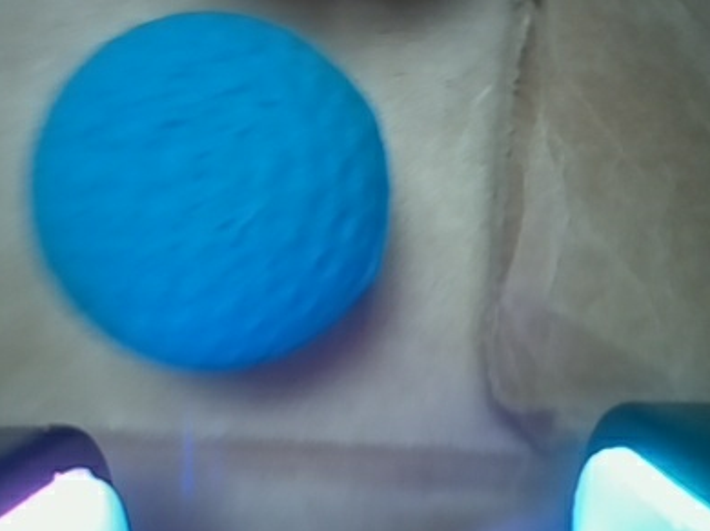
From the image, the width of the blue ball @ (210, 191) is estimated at four centimetres.
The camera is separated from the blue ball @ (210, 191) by six centimetres.
